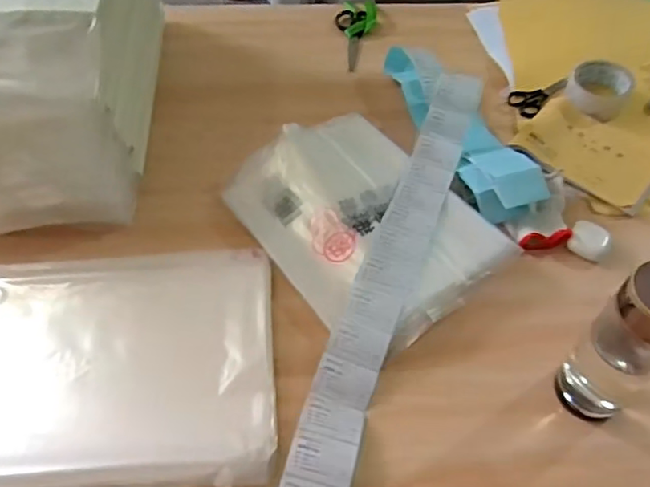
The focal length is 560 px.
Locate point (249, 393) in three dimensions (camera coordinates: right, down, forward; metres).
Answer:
(-0.074, 0.148, 0.558)

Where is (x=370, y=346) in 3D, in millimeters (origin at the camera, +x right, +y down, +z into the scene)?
(47, 107, 577)

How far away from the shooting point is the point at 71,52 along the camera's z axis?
550mm

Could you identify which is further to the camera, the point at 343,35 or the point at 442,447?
the point at 343,35

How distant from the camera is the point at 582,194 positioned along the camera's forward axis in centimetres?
72.3

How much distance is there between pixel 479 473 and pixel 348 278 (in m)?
0.234

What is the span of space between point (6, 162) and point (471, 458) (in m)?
0.565

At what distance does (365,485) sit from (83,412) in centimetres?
27.8

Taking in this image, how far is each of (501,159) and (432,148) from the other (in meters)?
0.089

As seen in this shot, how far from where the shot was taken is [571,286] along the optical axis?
646 mm

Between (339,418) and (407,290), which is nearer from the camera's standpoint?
(339,418)

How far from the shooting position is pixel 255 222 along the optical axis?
0.690 meters

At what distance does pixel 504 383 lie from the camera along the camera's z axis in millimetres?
578

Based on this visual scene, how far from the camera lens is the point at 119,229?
27.20 inches

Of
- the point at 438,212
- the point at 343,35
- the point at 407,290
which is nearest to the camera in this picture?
the point at 407,290

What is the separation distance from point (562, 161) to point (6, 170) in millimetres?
680

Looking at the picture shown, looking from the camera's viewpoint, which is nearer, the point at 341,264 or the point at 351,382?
the point at 351,382

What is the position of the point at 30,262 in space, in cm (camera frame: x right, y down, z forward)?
(-34.7, 2.2, 66.9)

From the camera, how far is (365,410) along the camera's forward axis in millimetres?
551

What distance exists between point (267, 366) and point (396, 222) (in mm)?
224

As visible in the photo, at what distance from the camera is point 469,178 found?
0.688 m

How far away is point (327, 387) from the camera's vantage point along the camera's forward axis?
55.9cm

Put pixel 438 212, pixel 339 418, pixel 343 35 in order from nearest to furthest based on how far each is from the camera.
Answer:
1. pixel 339 418
2. pixel 438 212
3. pixel 343 35
